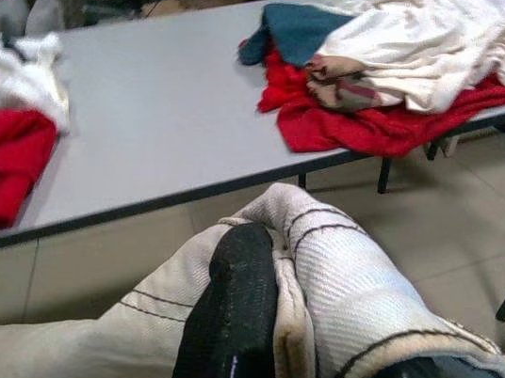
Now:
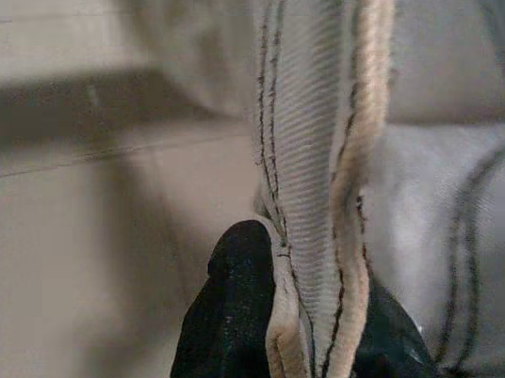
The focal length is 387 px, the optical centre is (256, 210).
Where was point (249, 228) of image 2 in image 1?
on the gripper
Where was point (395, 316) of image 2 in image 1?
on the gripper
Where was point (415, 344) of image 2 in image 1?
on the gripper
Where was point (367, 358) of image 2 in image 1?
on the gripper
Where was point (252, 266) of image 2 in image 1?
on the gripper
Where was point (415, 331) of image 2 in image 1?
on the gripper
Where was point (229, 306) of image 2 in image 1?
on the gripper
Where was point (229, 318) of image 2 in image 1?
on the gripper
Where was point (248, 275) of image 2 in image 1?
on the gripper
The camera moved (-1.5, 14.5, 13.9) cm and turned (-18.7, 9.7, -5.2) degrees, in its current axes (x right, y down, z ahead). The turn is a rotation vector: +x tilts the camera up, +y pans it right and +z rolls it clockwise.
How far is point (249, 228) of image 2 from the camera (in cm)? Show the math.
Same point in image 1: it moves with the camera, so can't triangulate
Estimated depth: about 8.0 cm
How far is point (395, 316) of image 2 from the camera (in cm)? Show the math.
Same point in image 1: it moves with the camera, so can't triangulate
Estimated depth: about 5.8 cm
